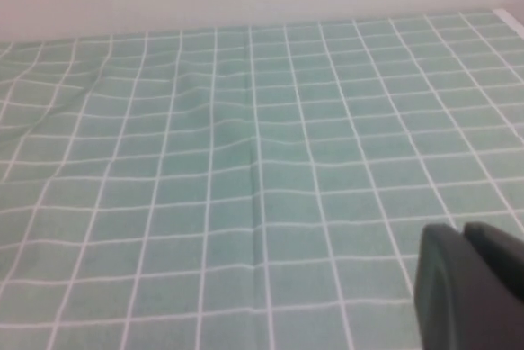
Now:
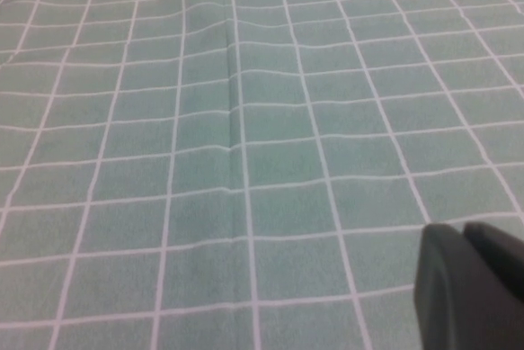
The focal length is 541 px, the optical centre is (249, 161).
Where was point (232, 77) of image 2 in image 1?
[255, 195]
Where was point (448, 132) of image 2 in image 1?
hidden
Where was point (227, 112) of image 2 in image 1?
[251, 230]
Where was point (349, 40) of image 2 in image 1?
[360, 159]
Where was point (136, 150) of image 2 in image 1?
[170, 267]
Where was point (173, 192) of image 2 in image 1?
[204, 311]
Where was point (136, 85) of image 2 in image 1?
[169, 200]
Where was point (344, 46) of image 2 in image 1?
[356, 165]
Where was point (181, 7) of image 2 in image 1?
[209, 121]
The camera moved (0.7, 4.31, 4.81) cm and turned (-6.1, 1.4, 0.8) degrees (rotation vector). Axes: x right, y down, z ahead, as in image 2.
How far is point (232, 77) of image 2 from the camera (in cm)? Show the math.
Match in image 1: (255, 195)
Lens distortion: small
With the camera's turn undone = (255, 195) rotated by (6.1, -1.4, -0.8) degrees = (242, 137)
Parallax in y = 137 − 77 = 60 px
Pixels from centre = 137 − 161 = -24 px
Depth = (focal length × move down − pixels from centre × move ahead) ÷ parallax = (541 × 4.31 − (-24) × 4.81) ÷ 60 = (2331.71 − (-115.44)) ÷ 60 = 2447.15 ÷ 60 = 40.8 cm
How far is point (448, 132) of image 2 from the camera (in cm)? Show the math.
Match in image 1: hidden, so can't triangulate
Depth ≈ 34.7 cm
